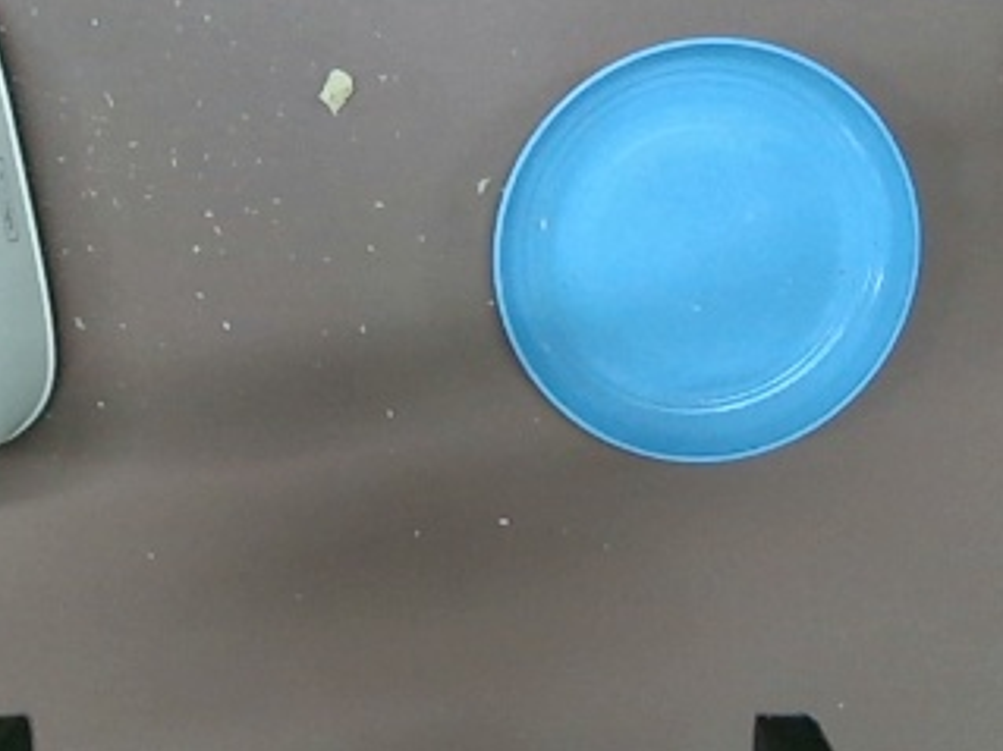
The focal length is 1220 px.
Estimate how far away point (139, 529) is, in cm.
60.1
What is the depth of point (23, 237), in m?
0.545
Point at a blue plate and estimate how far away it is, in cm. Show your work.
Pixel: (705, 237)
Opposite edges: (495, 249), (919, 249)
Apparent size = 919 − 495 = 424 px
Real size ≈ 19.9 cm
Depth = focal length × real size ÷ apparent size = 1220 × 19.9 ÷ 424 = 57.3 cm
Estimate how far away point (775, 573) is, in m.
0.616
